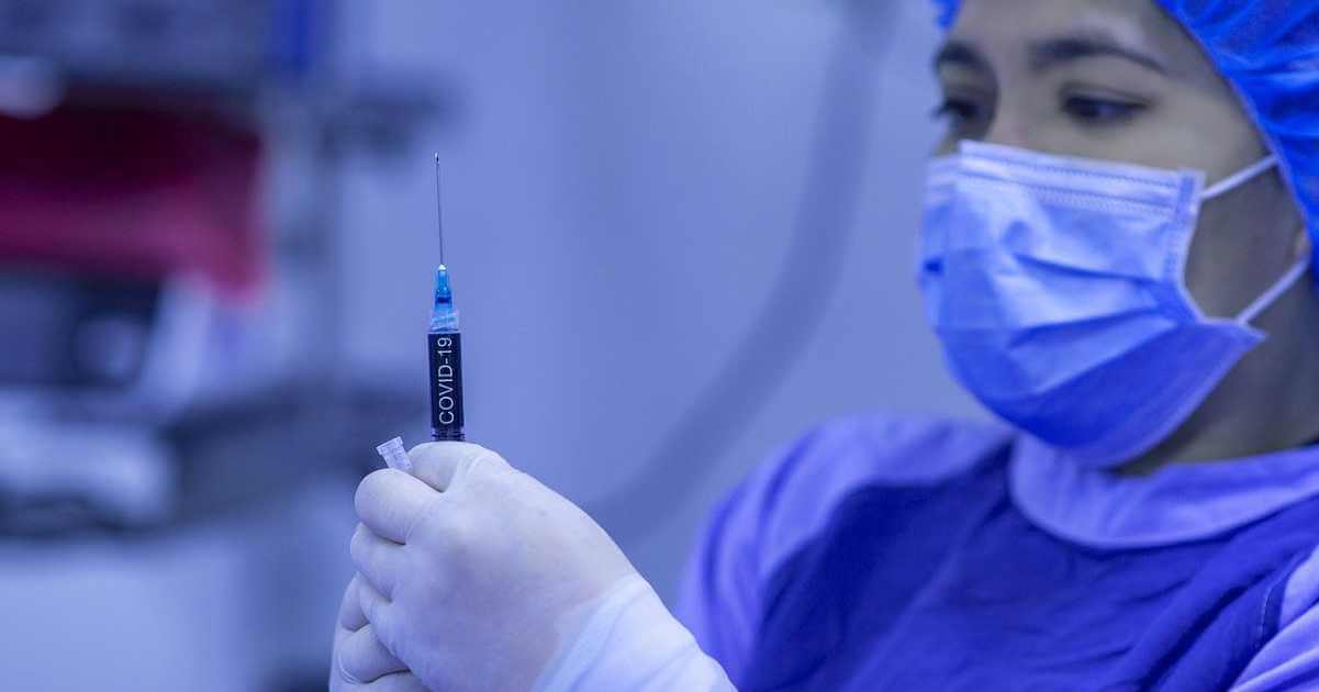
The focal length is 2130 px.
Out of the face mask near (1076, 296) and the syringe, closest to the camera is the syringe.
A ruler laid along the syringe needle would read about 1.4 inches.
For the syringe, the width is 0.4 inches.
